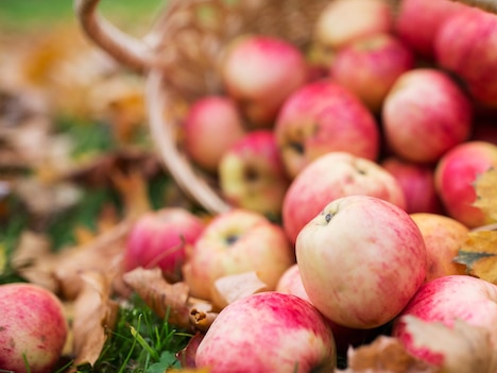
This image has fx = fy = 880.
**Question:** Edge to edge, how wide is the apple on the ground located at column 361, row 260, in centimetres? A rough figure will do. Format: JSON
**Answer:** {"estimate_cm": 7}

